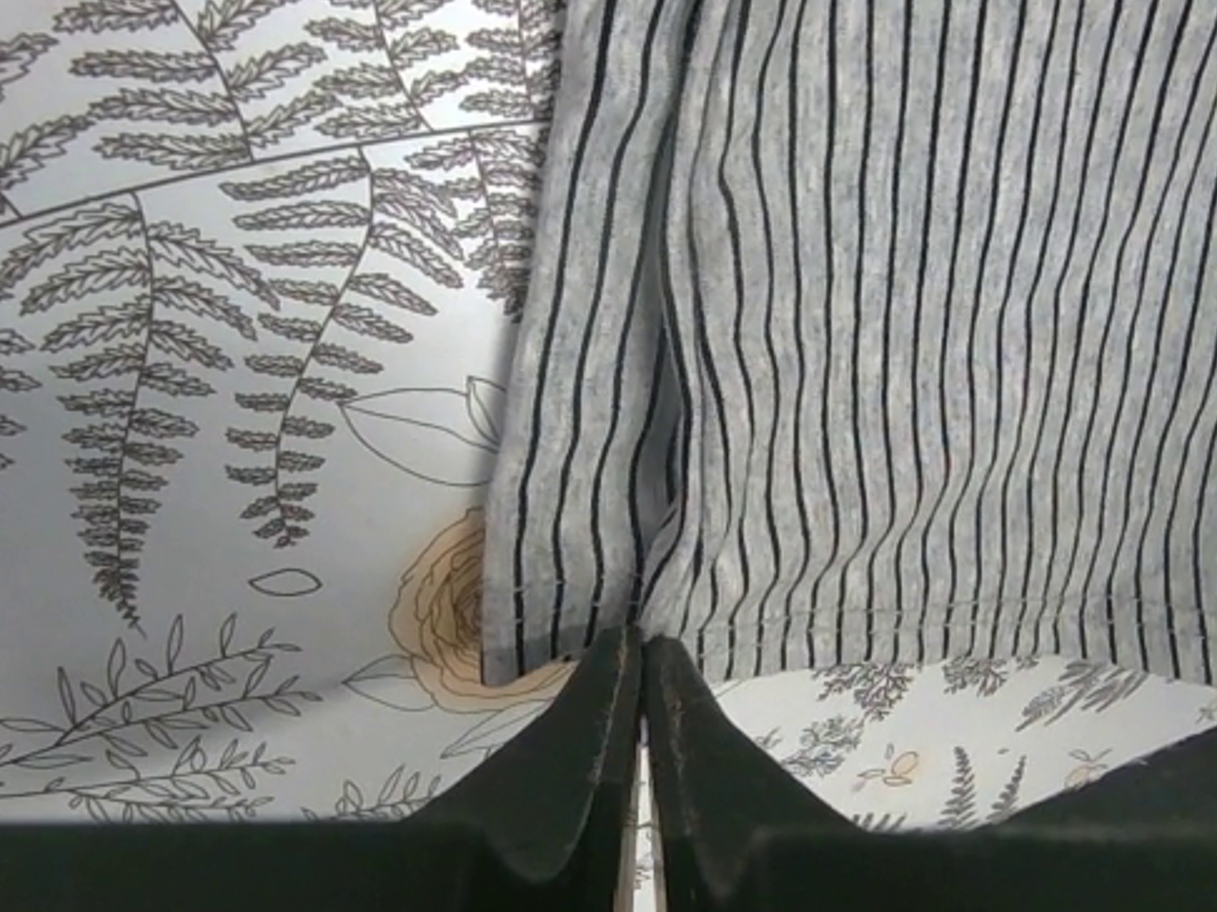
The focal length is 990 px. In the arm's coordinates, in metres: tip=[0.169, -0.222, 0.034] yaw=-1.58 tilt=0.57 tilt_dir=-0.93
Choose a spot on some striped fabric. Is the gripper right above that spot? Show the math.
Striped fabric: pixel (985, 266)
Going straight down, the gripper lands at: (601, 606)
Error right in the picture ≈ 0.068 m
Error up in the picture ≈ 0.049 m
Picture right, in the arm's axes = (cos(yaw), sin(yaw)) = (cos(-1.58), sin(-1.58)) = (-0.009, -1.000)
Picture up, in the arm's axes = (-sin(yaw), cos(yaw)) = (1.000, -0.009)
Move = error right · picture right + error up · picture up = 0.068 · (-0.009, -1.000) + 0.049 · (1.000, -0.009) = (0.048, -0.068) m
Target = tip + move = (0.169, -0.222) + (0.048, -0.068) = (0.217, -0.290) m
Distance to move = √(0.048² + (-0.068)²) = 0.083 m
Lined up (within 0.02 m)? 0.083 ≥ 0.02, so no
